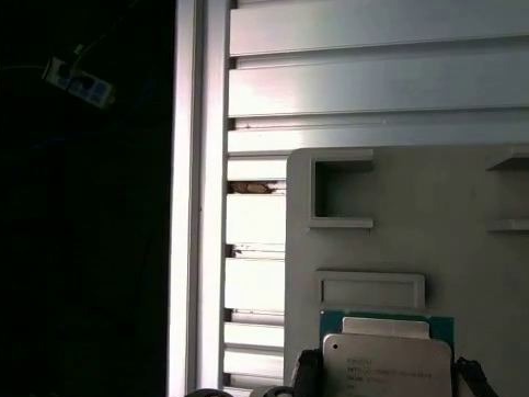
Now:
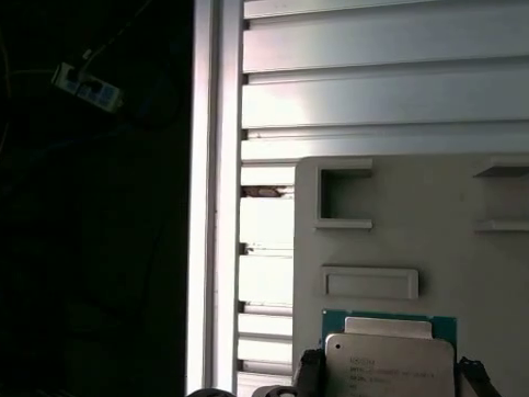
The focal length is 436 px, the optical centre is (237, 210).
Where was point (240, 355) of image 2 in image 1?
[226, 369]
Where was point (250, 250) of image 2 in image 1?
[238, 252]
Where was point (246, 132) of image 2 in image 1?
[234, 121]
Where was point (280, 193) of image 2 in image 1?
[271, 189]
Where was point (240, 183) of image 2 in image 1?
[226, 178]
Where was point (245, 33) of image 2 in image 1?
[233, 12]
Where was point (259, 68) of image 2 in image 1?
[248, 51]
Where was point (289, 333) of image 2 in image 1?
[280, 343]
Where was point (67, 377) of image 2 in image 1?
[58, 381]
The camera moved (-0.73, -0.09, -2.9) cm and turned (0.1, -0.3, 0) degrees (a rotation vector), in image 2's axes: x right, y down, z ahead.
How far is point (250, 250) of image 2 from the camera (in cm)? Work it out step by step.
Same point in image 1: (238, 252)
Lens distortion: small
Without the rotation = (238, 252) rotated by (-0.1, 0.3, 0) degrees = (240, 253)
Disparity in x = 240 - 250 = -10 px
Pixels from centre = 240 - 237 = 3 px
Depth = (focal length × move right - pixels from centre × move ahead) / disparity = (436 × (-0.73) - 3 × (-2.9)) / (-10) = (-318.28 - (-8.7)) / (-10) = -309.58 / (-10) = 31.0 cm
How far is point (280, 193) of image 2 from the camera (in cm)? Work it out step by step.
Same point in image 1: (271, 189)
Lens distortion: small
Without the rotation = (271, 189) rotated by (-0.1, 0.3, 0) degrees = (273, 190)
Disparity in x = 273 - 280 = -7 px, too small to triangulate
Depth by eye ≈ 29.6 cm
